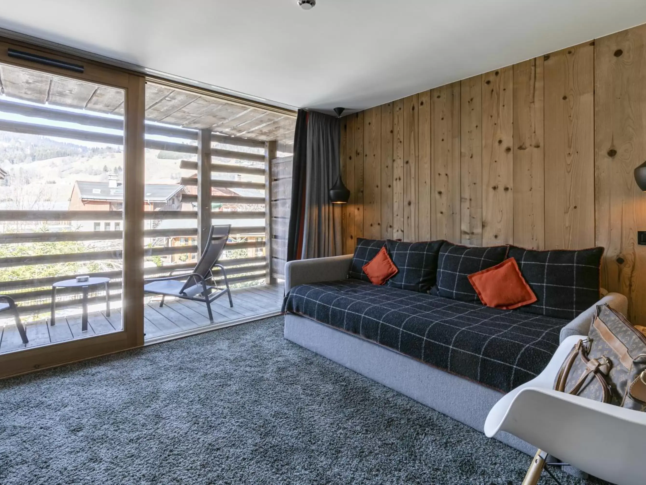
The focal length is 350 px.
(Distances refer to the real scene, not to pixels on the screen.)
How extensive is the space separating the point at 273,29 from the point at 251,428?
7.86 ft

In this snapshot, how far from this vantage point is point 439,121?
3247 millimetres

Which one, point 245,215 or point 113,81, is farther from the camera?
point 245,215

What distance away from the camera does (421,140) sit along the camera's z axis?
3413 millimetres

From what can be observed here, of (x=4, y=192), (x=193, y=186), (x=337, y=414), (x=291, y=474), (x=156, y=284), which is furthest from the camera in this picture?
(x=193, y=186)

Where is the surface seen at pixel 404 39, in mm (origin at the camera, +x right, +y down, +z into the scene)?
(558, -1382, 2390)

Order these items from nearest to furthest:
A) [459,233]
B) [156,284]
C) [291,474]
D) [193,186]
[291,474] → [459,233] → [156,284] → [193,186]

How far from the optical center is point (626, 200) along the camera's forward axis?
2.25 m

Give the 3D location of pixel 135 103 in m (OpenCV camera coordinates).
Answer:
(-1.54, -1.14, 2.87)

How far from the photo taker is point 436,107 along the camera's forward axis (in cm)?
327

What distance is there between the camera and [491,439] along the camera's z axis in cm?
177

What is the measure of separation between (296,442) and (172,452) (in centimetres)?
59

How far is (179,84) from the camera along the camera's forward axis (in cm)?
314

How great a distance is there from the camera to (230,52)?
2.57 m

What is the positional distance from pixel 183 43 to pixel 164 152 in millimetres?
2055

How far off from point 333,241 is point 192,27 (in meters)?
2.55

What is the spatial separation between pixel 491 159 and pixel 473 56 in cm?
81

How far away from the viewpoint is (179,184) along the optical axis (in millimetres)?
4440

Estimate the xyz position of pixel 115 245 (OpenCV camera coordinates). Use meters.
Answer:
(-1.72, 0.02, 2.91)

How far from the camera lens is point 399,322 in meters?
2.18

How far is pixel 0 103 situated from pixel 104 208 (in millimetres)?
920

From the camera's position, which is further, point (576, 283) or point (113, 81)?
point (113, 81)

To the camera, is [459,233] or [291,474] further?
[459,233]
